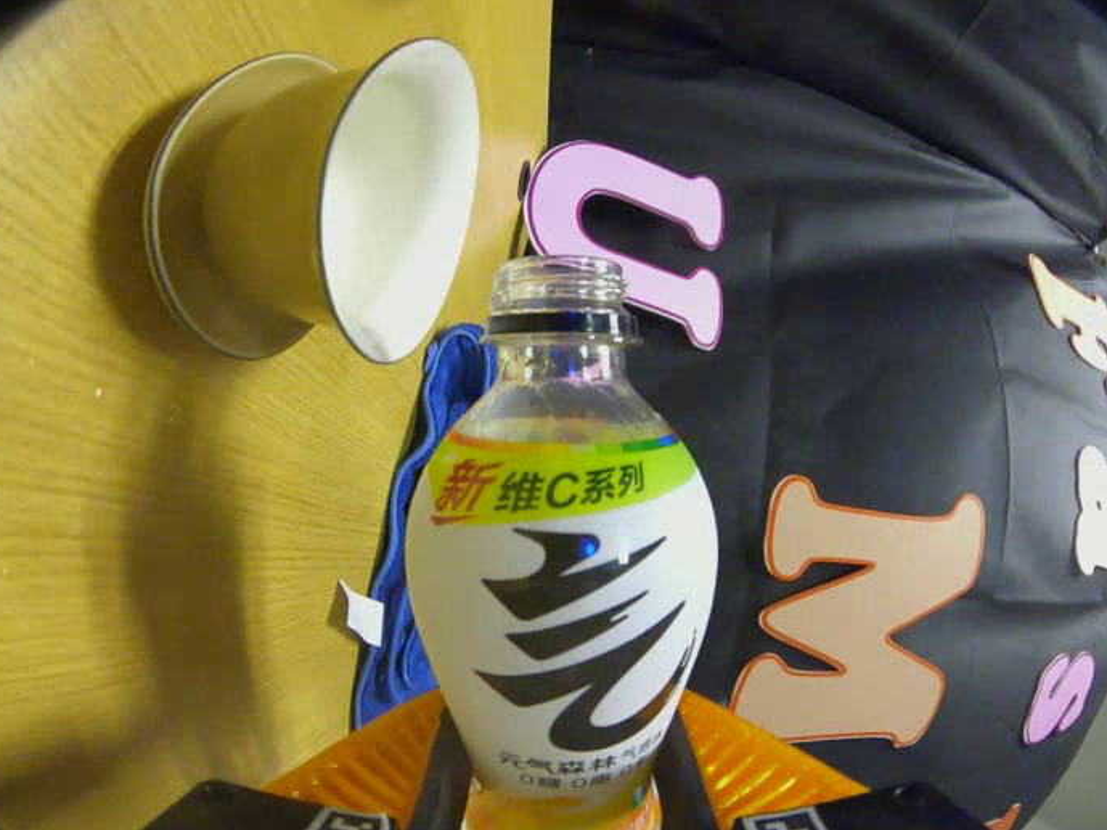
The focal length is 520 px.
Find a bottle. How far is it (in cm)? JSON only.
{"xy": [564, 532], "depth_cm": 8.4}
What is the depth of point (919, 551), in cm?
61.7
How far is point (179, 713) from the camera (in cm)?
15.6
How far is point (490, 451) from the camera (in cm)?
9.1
